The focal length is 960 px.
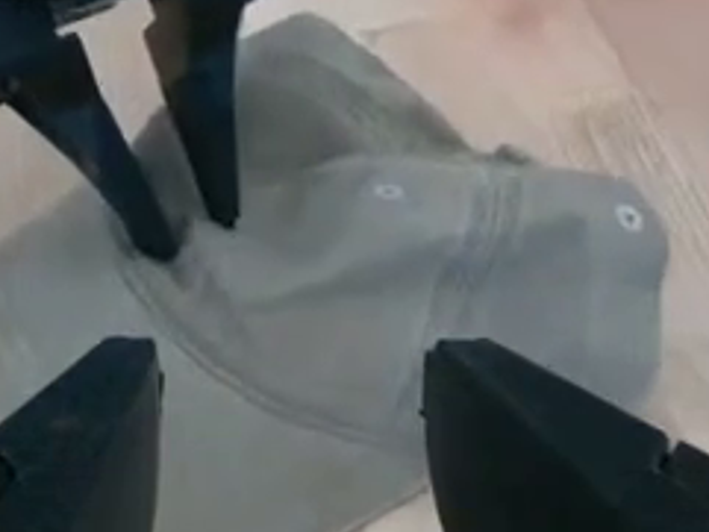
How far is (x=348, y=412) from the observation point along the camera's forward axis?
0.270 meters

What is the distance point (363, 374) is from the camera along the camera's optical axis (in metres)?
0.267

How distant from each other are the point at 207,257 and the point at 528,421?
7.67 inches

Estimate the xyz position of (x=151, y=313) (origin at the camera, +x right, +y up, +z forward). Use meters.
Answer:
(-0.058, -0.013, 0.267)

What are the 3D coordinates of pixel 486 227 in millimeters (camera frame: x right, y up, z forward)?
(34, 11, 260)

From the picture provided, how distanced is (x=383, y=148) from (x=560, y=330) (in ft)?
0.236

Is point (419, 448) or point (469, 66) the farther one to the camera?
point (469, 66)

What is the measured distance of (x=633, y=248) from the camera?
0.268 meters

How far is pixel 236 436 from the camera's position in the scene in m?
0.266

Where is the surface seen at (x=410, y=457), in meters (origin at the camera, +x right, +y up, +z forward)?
(0.014, -0.053, 0.277)

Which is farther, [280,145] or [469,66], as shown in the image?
[469,66]

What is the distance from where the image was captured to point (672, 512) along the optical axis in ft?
0.228

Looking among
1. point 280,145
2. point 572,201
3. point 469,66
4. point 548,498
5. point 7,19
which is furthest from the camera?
point 469,66

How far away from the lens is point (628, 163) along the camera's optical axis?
355 mm

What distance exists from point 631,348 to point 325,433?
85 millimetres

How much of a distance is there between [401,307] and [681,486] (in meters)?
0.189

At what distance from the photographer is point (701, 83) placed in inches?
14.94

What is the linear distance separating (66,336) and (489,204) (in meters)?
0.123

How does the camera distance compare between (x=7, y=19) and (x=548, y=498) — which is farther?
(x=7, y=19)

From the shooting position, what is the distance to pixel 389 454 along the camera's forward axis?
27.6cm

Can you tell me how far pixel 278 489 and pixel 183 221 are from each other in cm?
8.1

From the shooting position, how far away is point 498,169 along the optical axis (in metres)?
0.269

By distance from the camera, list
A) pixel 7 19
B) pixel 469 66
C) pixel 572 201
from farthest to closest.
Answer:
1. pixel 469 66
2. pixel 572 201
3. pixel 7 19
